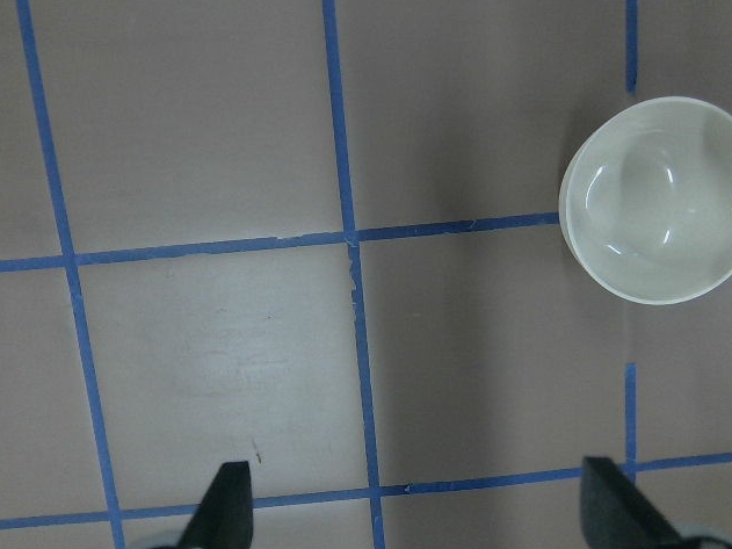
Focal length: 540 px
- the bowl depth (cm): 45.9
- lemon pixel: no lemon in view
- distance point (485,354) to point (317,476) (cm): 19.1
- point (557,318) → point (660,40) length (cm): 24.6
